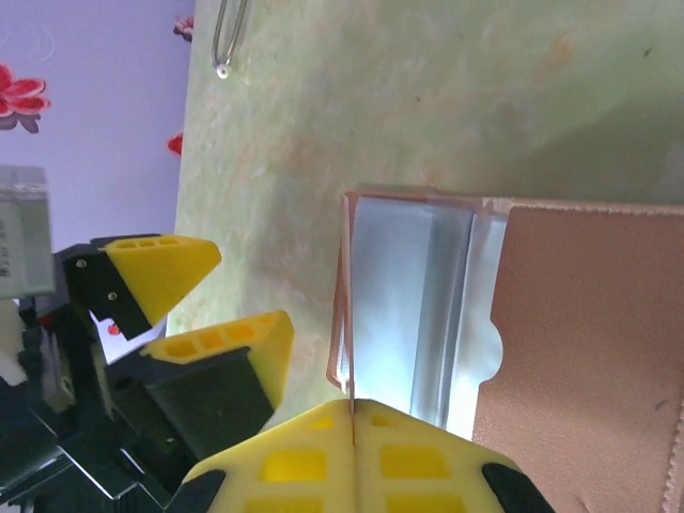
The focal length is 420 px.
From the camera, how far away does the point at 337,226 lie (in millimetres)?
240

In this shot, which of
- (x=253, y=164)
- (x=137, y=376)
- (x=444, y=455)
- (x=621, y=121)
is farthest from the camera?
(x=253, y=164)

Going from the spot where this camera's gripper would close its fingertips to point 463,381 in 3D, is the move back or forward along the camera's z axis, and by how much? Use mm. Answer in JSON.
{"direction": "forward", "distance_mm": 61}

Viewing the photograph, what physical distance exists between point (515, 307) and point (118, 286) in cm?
21.3

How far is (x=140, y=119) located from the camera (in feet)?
2.03

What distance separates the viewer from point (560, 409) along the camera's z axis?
4.95 inches

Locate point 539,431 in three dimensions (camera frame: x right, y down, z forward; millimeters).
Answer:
(61, 55, 130)

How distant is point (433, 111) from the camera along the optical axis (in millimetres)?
180

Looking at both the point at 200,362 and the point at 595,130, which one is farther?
the point at 200,362

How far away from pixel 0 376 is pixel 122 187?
0.53m

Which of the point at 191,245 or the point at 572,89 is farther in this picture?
the point at 191,245

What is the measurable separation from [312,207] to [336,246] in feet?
0.12

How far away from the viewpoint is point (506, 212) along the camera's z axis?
148mm

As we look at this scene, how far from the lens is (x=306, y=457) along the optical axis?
7.2cm

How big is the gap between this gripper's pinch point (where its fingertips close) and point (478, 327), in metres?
0.07

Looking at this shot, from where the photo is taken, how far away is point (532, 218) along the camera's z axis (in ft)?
0.46

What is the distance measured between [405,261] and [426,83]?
80 millimetres

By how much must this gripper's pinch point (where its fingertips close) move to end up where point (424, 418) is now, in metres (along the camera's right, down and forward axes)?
(0.031, 0.029, 0.076)

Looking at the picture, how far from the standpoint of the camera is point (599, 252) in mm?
121

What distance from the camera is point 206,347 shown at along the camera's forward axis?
0.16 m

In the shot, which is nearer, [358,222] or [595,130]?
[595,130]

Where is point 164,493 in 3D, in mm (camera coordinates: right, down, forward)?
(-68, 89, 156)

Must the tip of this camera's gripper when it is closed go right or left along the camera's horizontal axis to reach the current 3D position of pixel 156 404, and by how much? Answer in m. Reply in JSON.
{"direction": "left", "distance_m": 0.067}

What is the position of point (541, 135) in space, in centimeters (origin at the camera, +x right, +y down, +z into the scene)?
(6.6, -4.1, 13.8)

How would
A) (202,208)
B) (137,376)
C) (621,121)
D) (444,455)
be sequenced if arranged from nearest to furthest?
(444,455) → (621,121) → (137,376) → (202,208)

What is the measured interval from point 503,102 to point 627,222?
0.205 ft

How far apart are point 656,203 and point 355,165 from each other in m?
0.15
